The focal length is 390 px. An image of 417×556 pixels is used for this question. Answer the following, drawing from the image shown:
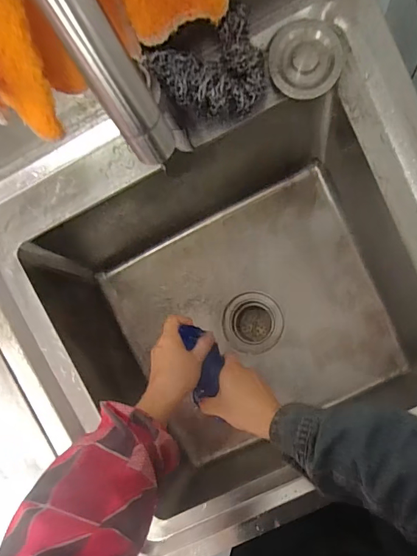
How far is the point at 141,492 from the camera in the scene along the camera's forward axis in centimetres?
33.8

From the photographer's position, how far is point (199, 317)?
75.3 cm

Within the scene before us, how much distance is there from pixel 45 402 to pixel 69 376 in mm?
51

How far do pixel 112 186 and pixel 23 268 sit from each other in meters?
0.160

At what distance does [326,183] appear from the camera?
28.87 inches

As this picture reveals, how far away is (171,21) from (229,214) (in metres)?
0.510

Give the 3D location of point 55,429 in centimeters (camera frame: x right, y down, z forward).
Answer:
(-20.5, 21.1, 53.2)

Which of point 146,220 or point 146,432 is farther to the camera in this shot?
point 146,220

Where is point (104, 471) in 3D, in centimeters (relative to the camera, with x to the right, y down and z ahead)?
(-9.4, 17.6, 33.6)

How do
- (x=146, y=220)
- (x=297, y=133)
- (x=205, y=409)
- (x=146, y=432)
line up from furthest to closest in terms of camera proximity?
(x=146, y=220)
(x=297, y=133)
(x=205, y=409)
(x=146, y=432)

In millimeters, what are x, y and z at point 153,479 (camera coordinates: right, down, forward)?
(-55, 199, 356)

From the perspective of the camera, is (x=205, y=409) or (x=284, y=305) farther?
(x=284, y=305)

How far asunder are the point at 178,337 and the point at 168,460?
14.7 cm

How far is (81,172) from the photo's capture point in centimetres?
58.3

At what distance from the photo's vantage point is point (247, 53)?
513 mm

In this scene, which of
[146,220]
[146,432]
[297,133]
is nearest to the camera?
[146,432]

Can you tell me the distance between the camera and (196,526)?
0.462 metres

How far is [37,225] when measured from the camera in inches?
23.23

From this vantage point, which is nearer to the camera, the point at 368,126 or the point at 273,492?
the point at 273,492

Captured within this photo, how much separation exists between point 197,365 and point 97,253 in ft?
1.139

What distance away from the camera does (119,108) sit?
211 mm

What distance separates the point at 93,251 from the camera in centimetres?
71.6

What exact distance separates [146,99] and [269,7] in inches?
16.92
